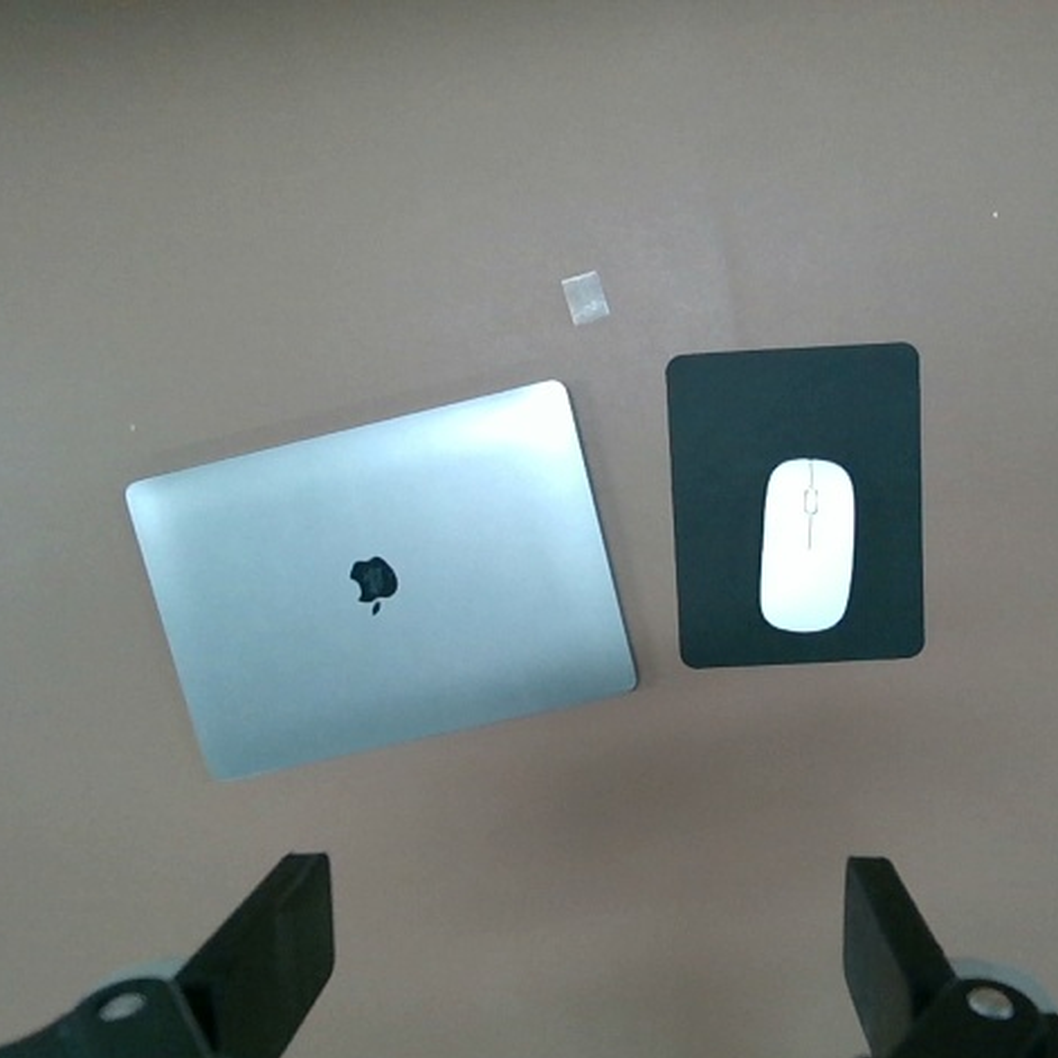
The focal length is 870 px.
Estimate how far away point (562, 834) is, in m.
0.61
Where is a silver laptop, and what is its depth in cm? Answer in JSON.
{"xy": [391, 582], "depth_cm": 57.3}
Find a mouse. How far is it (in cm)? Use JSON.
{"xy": [809, 517], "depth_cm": 56.8}
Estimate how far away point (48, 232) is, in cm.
56.3
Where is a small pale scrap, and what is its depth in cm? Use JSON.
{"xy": [585, 297], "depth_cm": 55.8}
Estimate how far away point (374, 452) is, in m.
0.56
